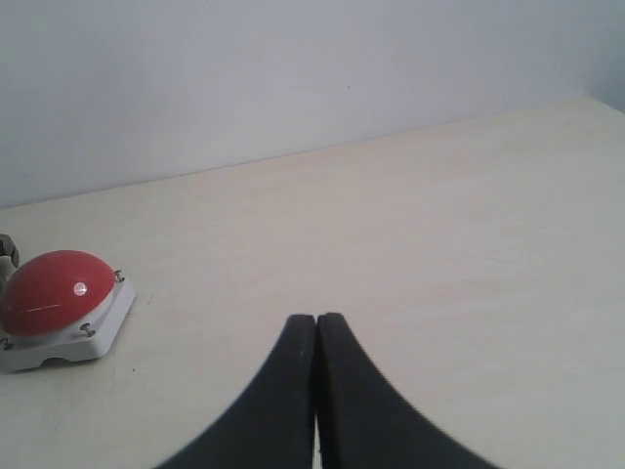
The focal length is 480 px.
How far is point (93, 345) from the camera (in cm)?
37.8
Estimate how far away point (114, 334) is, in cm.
40.2
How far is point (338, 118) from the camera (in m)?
0.669
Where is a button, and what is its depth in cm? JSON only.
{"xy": [49, 289], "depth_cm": 37.8}
